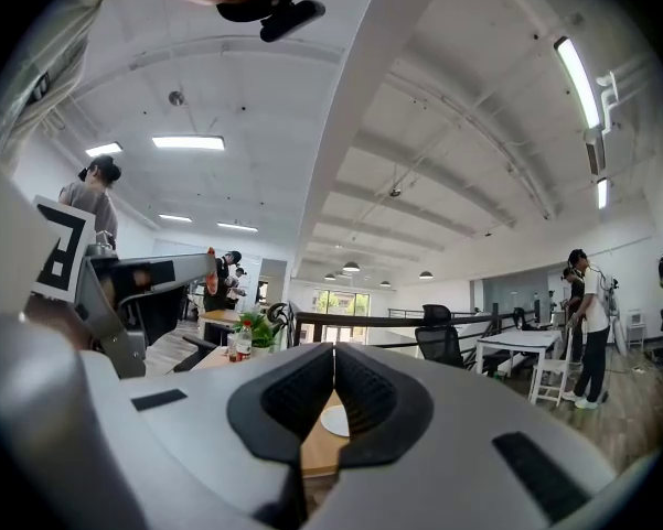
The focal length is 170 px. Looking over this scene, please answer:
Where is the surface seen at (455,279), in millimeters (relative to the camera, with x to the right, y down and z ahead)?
(4621, 554, 5393)

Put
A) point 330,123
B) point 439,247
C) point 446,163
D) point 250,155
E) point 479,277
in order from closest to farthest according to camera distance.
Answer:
point 330,123
point 446,163
point 250,155
point 479,277
point 439,247

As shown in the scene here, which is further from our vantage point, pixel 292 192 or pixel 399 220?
pixel 399 220

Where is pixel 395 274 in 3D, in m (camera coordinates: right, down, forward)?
(3.073, 0.483, 7.700)

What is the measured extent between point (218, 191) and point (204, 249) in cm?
225.0

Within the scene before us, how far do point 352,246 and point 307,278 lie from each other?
6.939ft

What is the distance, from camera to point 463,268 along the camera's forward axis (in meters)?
5.153

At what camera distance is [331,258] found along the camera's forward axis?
21.302 ft

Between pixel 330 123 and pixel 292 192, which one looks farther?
pixel 292 192

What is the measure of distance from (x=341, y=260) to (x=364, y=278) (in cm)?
123.6

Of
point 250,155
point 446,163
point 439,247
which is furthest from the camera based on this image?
point 439,247

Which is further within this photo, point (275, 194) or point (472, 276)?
point (472, 276)

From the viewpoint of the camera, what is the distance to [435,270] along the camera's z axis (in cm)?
623.9

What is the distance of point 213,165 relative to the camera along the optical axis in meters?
3.030

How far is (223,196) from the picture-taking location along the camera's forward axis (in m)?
4.267

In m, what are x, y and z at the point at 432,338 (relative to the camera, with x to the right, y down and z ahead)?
(0.868, 0.638, 1.235)

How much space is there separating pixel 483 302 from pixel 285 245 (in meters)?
7.733

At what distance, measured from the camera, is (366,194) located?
3.820 metres

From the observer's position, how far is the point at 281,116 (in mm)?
1995

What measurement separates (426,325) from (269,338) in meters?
1.284

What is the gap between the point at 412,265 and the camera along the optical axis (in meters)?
7.322

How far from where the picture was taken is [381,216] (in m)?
4.738

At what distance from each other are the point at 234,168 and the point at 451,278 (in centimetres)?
768.5
